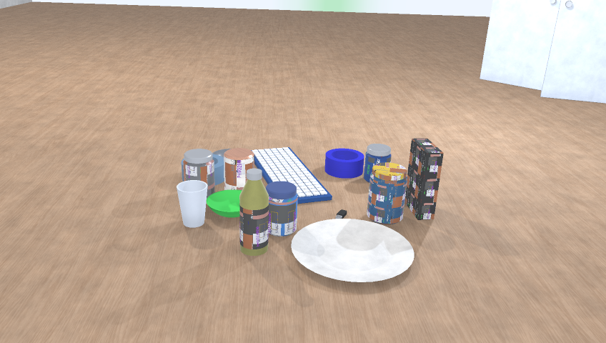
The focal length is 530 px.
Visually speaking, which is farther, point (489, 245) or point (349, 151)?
point (349, 151)

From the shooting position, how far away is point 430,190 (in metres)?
1.214

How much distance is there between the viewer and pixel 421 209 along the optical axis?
123.0cm

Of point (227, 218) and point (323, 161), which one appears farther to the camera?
point (323, 161)

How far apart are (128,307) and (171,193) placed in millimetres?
459

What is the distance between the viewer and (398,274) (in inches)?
39.31

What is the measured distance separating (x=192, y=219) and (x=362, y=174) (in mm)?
532

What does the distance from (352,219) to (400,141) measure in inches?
24.66

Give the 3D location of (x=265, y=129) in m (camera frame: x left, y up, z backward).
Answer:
(0.128, 0.143, -1.820)

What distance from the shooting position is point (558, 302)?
0.961 metres

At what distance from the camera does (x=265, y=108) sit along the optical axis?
2.056m

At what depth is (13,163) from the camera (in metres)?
1.461

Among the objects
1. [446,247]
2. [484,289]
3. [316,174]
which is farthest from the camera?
[316,174]

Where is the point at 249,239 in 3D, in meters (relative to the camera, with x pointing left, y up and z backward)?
(0.107, -0.134, -1.056)

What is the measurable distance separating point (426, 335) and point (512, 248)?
1.246 feet

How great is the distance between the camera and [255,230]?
3.437ft

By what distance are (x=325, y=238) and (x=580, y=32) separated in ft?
5.742

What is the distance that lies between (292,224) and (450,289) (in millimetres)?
349

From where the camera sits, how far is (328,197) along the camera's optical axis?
1.315 metres

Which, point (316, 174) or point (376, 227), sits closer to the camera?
point (376, 227)

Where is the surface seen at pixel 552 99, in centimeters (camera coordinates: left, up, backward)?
(-110.8, 31.9, -236.3)

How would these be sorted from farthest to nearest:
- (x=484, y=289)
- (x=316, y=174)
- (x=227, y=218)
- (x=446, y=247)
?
(x=316, y=174)
(x=227, y=218)
(x=446, y=247)
(x=484, y=289)

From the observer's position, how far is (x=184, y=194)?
3.702 feet
